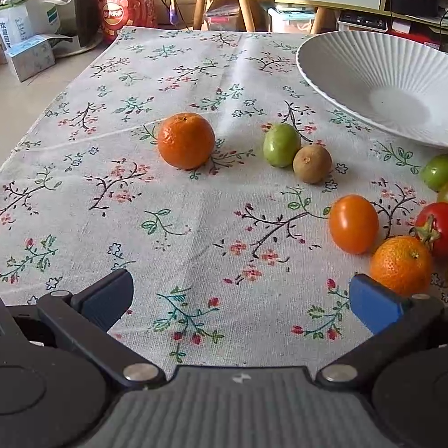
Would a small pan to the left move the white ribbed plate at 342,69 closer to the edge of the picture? yes
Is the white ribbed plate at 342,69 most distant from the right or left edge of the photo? left
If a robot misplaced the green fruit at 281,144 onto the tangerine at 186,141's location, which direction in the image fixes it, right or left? right
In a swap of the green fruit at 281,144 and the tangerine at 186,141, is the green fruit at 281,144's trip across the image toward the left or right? left
